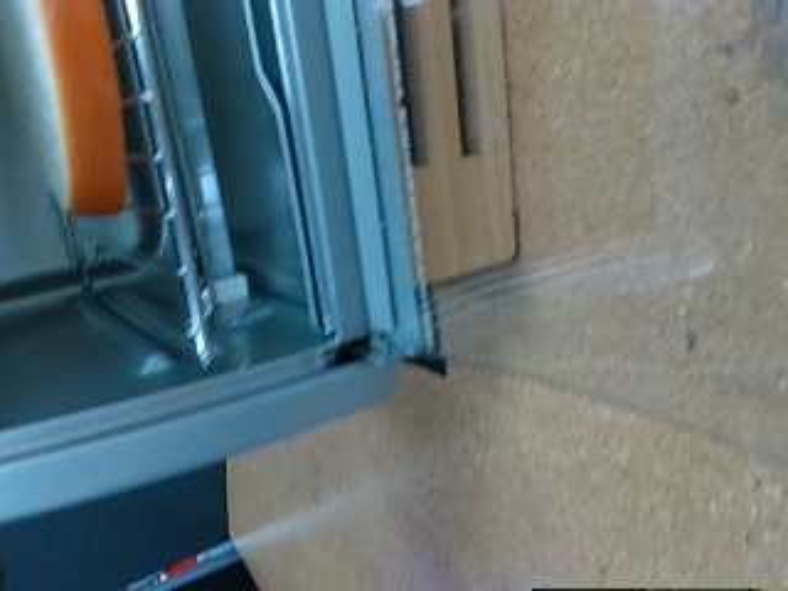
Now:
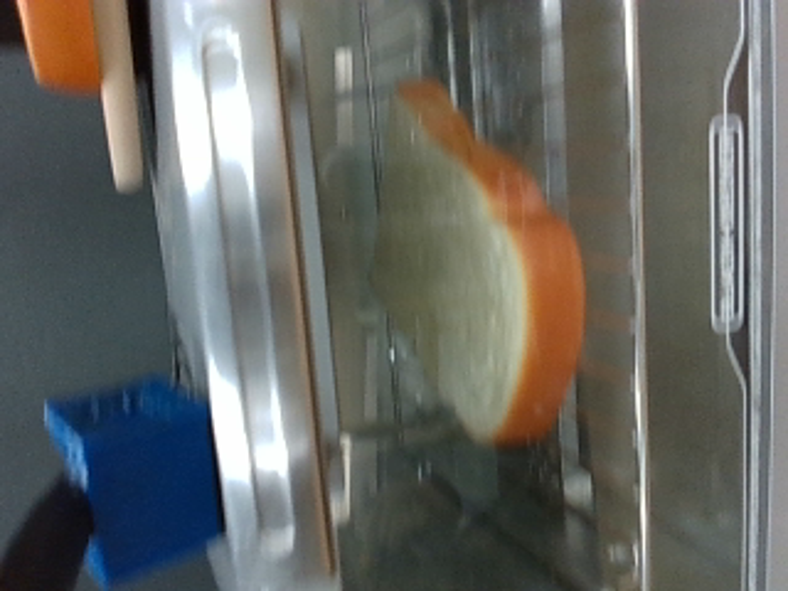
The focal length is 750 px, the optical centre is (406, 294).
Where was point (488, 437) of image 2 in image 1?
[67, 199]
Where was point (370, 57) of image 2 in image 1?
out of view
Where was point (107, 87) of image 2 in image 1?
out of view
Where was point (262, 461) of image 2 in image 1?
out of view
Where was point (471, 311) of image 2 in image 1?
[29, 72]
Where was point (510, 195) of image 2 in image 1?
out of view
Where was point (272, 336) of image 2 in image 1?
out of view
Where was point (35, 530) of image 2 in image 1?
out of view
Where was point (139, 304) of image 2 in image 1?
out of view
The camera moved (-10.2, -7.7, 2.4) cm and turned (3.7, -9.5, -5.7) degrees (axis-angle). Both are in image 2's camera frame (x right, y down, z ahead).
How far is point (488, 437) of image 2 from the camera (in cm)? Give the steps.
Match in image 1: (67, 199)
Lens distortion: small
Corrected for the turn = (67, 199) rotated by (-3.7, 9.5, 5.7) degrees = (217, 227)
Shift in x = 217 - 488 = -271 px
Pixels from centre = 217 - 406 = -189 px
Depth = (focal length * move right - pixels from centre * move ahead) / shift = (750 * (-10.2) - (-189) * 2.4) / (-271) = (-7650 - (-453.6)) / (-271) = -7196.4 / (-271) = 26.6 cm
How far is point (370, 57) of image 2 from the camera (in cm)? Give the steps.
Match in image 1: out of view, so can't triangulate
Estimated depth ~ 37.1 cm
